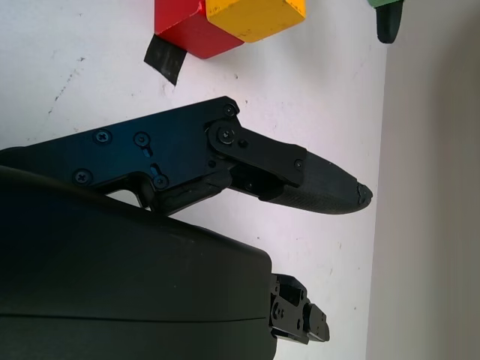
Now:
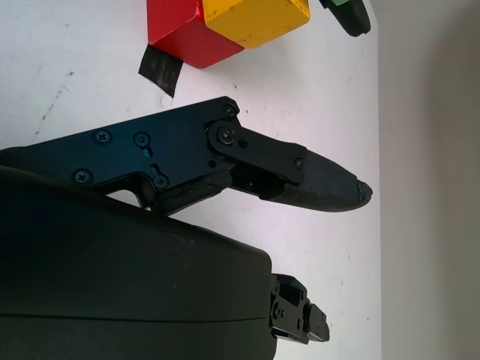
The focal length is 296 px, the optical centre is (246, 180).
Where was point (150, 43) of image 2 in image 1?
[156, 33]
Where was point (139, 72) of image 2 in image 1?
[145, 60]
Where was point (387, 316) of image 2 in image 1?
[376, 309]
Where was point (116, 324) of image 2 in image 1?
on the gripper
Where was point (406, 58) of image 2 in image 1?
[415, 55]
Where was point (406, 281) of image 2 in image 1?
[397, 276]
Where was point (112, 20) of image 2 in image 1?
[122, 10]
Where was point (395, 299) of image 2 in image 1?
[386, 293]
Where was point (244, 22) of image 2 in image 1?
[243, 18]
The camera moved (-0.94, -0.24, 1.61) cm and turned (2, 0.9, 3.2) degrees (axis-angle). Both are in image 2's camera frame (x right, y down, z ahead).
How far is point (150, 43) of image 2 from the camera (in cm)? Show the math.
Same point in image 1: (156, 33)
Lens distortion: small
Without the rotation = (156, 33) rotated by (-2, -0.9, -3.2) degrees = (145, 50)
Disparity in y = 50 - 43 = 7 px, too small to triangulate
Depth by eye ≈ 19.4 cm
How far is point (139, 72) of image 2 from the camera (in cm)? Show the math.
Same point in image 1: (145, 60)
Lens distortion: small
Without the rotation = (145, 60) rotated by (-2, -0.9, -3.2) degrees = (135, 77)
Disparity in y = 77 - 72 = 5 px, too small to triangulate
Depth by eye ≈ 18.8 cm
